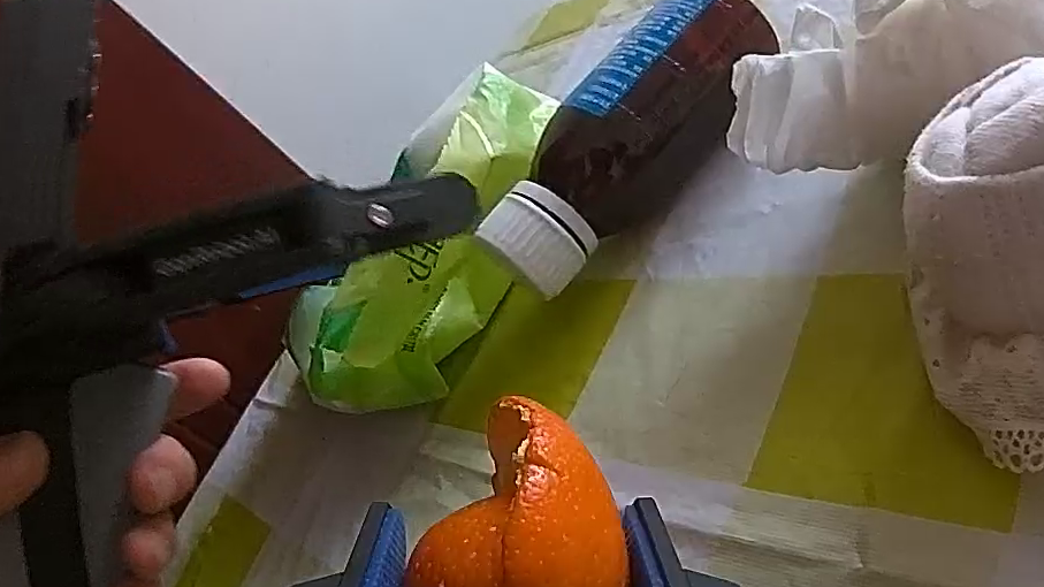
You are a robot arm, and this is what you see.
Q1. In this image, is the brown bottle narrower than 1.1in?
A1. no

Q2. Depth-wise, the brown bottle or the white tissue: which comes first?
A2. white tissue

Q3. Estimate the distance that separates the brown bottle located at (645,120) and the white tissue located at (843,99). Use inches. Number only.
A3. 2.4

